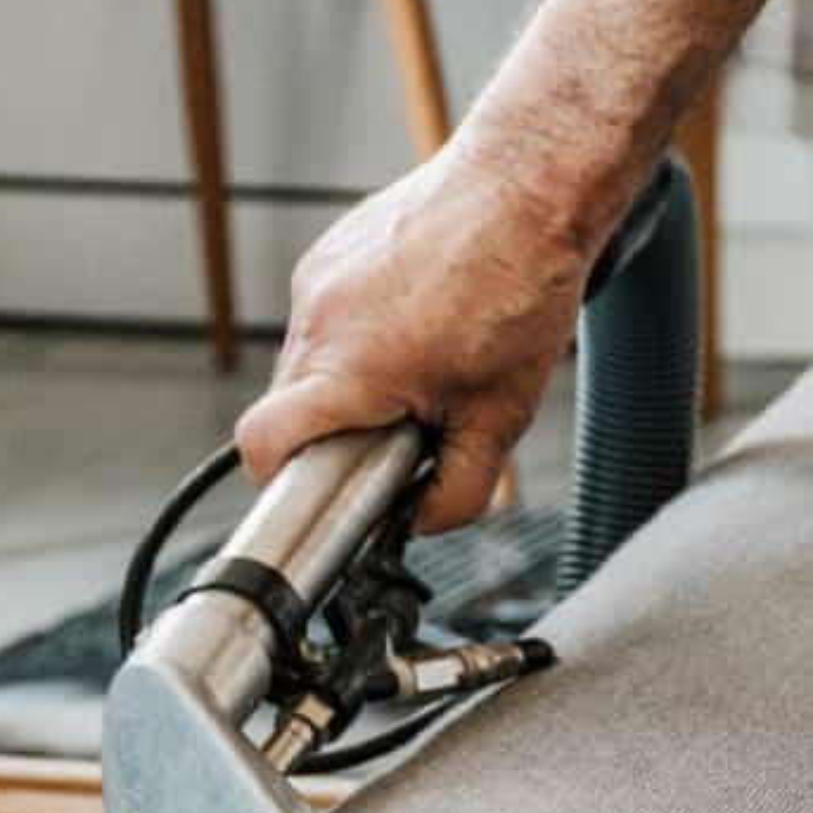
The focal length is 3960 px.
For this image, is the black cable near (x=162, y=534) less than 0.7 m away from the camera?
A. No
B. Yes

A.

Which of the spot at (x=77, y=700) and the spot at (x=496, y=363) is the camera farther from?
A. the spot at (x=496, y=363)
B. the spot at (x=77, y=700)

B.

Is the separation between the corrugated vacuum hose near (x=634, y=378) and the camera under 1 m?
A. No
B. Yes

A.

